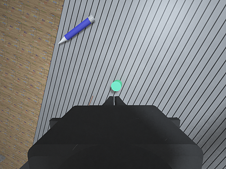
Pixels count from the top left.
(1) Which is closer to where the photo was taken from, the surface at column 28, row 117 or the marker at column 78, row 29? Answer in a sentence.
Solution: The marker at column 78, row 29 sits closer.
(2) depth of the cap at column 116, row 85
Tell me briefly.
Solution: 268 mm, roughly.
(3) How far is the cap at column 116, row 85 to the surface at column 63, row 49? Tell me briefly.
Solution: approx 204 mm
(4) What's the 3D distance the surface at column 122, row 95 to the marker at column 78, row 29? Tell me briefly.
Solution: 231 mm or so.
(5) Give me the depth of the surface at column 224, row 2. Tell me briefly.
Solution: 218 mm, roughly.
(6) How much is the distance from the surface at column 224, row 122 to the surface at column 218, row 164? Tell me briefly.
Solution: Around 141 mm.
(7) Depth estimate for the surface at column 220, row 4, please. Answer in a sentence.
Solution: I'd say 220 mm.
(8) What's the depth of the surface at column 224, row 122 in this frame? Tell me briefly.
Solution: Roughly 266 mm from the viewpoint.
